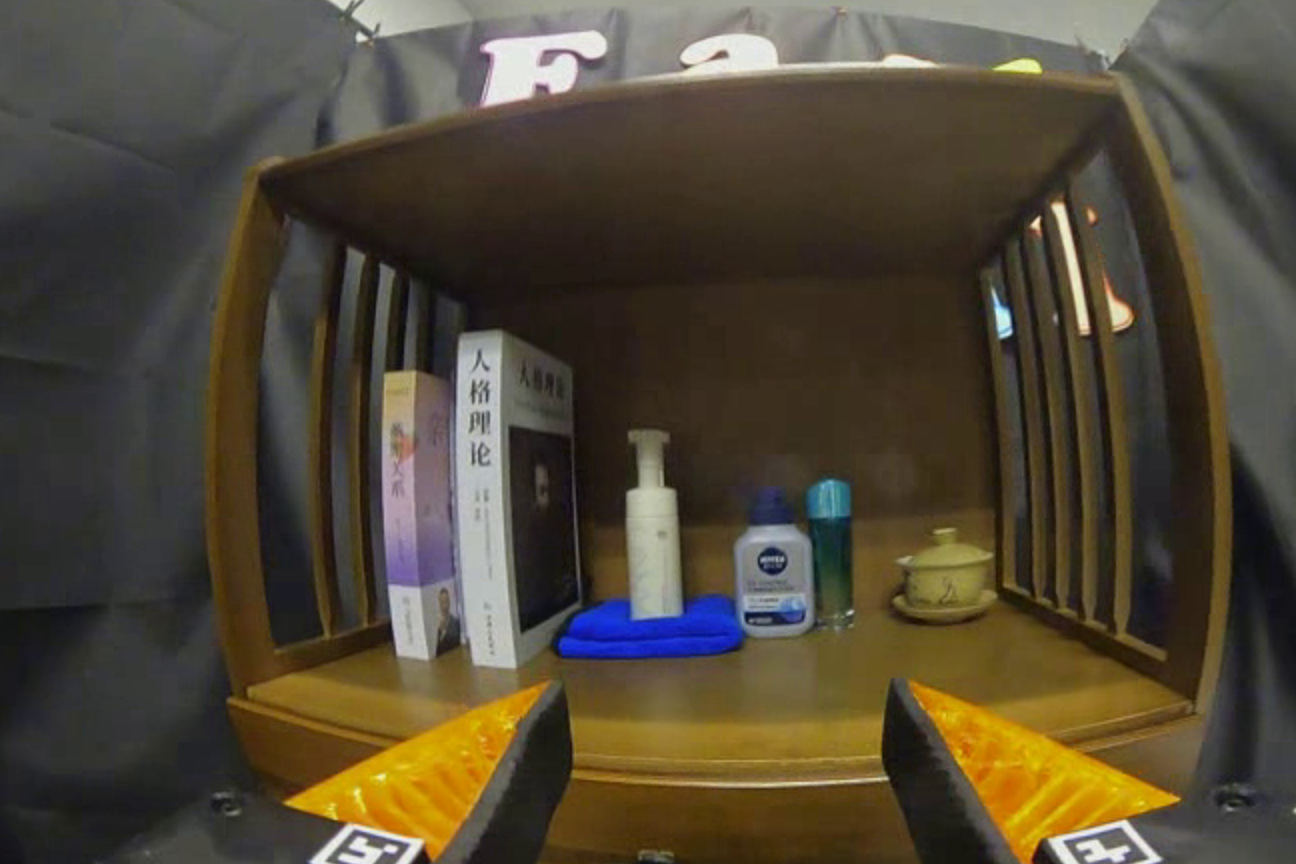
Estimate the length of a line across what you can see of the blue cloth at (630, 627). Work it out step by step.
Physical span ≈ 11.3 cm
Edge pixels: (564, 631), (736, 623)
Span in pixels = √((736 - 564)² + (631 - 623)²) = 172 px
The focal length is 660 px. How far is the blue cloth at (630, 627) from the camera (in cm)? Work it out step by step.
Distance = focal length × physical span / span in pixels = 660 × 11.3 / 172 = 43.4 cm
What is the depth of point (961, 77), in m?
0.314
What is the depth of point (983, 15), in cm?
155.8
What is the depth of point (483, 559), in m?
0.370
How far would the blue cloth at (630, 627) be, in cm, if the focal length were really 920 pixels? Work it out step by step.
Distance = focal length × physical span / span in pixels = 920 × 11.3 / 172 = 60.4 cm
